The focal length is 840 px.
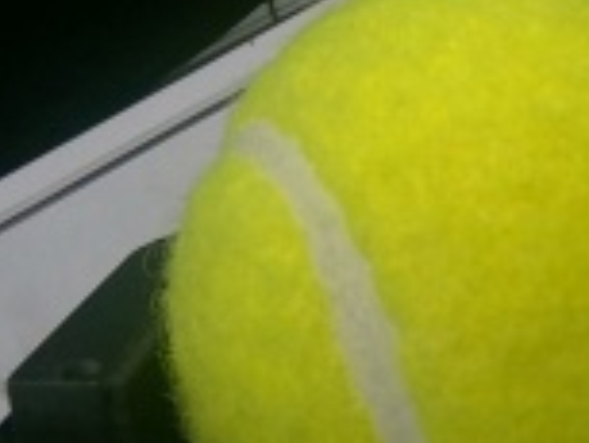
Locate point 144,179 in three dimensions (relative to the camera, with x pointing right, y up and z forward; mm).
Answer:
(-39, 11, 238)

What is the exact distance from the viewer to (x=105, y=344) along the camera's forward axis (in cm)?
8.0

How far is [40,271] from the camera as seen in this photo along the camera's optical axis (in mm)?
242

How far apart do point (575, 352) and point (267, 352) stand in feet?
0.060

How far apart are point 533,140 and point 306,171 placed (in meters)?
0.013

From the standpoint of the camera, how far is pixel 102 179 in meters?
0.232

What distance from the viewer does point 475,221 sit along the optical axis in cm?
4.3

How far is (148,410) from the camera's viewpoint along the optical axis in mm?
77

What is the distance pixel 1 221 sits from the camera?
22.8 cm

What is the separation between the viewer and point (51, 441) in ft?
0.244

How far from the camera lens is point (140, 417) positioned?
0.076 metres

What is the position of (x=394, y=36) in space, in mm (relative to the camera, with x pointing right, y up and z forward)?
(6, 11, 51)

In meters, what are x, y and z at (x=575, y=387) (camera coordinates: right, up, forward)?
(0.014, -0.008, 0.040)

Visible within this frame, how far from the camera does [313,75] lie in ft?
0.175
